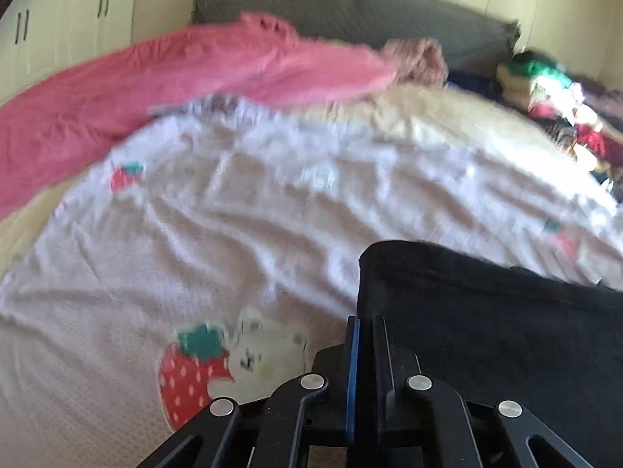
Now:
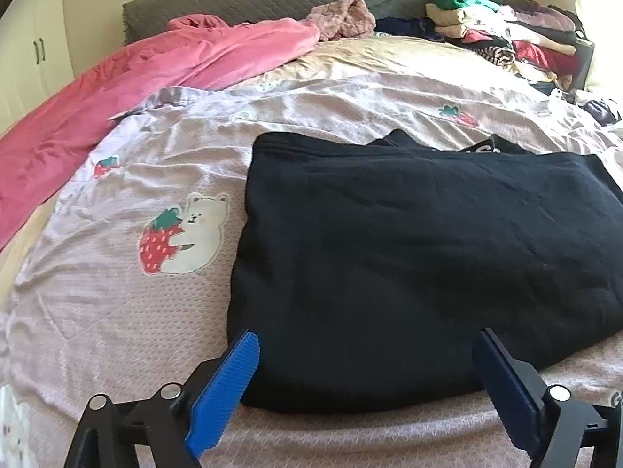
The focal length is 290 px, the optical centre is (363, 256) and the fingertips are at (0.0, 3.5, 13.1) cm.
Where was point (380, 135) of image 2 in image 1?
[495, 258]
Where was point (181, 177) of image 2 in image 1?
[227, 258]
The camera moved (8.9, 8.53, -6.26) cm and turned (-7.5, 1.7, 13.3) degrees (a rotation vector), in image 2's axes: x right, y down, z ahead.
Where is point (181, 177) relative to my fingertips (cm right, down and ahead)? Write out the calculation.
Match in image 1: (227, 258)
Lens distortion: too large to triangulate
Depth by eye ≈ 25.5 cm
Right of the camera ≈ -19.4 cm
Down from the camera ≈ -8.4 cm
Offset = (right, down, depth) - fingertips = (-19.4, -8.4, 25.5) - (0.0, 3.5, 13.1) = (-19.4, -11.9, 12.4) cm
Between the fingers? no
